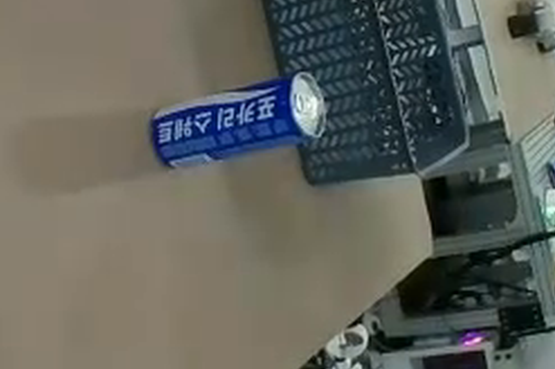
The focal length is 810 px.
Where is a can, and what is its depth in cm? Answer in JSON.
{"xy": [273, 113], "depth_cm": 60.2}
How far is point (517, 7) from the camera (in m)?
2.99
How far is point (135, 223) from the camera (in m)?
0.60
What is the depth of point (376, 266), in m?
1.00
